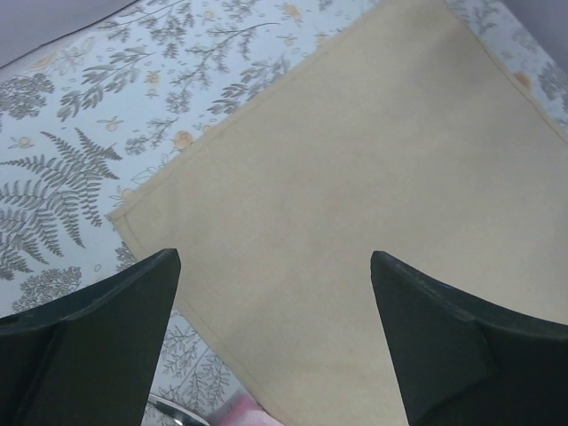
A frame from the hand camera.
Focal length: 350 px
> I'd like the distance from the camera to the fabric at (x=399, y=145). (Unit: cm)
about 38.9 cm
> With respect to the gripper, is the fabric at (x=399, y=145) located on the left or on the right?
right
